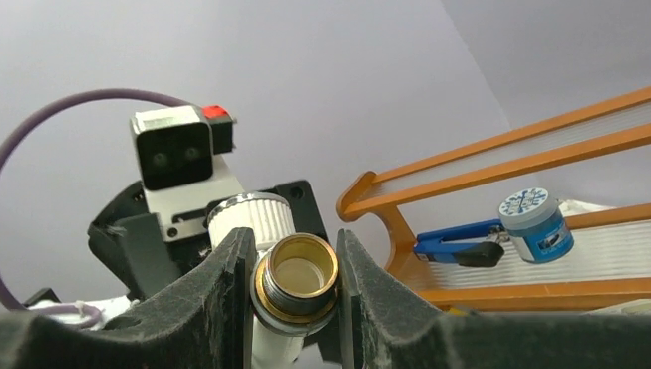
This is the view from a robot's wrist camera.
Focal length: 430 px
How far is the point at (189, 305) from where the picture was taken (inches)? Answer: It's roughly 3.2 inches from the lens.
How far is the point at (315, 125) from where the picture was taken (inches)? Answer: It's roughly 31.4 inches from the lens.
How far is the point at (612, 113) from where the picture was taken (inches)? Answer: It's roughly 17.7 inches from the lens.
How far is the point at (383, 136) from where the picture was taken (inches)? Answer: It's roughly 32.9 inches from the lens.
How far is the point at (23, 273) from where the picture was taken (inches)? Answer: It's roughly 26.7 inches from the lens.
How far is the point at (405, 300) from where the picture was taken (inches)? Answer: It's roughly 3.4 inches from the lens.
